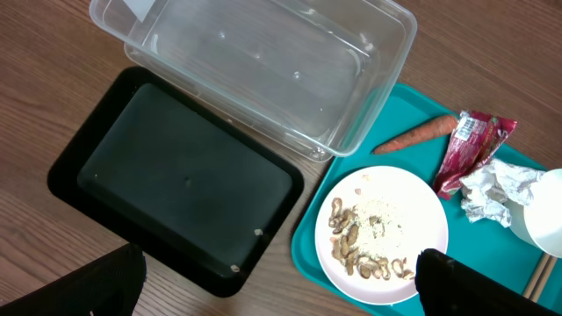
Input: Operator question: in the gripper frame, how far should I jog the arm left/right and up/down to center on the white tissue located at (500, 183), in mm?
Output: right 287 millimetres and down 119 millimetres
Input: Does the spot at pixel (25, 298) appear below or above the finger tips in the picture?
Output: below
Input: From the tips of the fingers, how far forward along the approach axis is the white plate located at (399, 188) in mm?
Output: 270 millimetres
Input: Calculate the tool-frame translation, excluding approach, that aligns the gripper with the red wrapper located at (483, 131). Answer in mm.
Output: right 283 millimetres and down 67 millimetres
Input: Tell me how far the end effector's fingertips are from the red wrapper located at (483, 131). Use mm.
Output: 420 millimetres
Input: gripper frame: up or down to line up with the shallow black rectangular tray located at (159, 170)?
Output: down
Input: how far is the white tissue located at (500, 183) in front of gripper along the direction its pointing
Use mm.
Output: 248 millimetres
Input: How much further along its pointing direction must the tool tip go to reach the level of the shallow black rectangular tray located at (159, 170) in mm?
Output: 264 millimetres
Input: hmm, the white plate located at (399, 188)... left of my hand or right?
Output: right
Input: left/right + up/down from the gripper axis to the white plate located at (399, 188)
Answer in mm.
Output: right 165 millimetres and down 141 millimetres
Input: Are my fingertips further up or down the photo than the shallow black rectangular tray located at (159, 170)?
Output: down
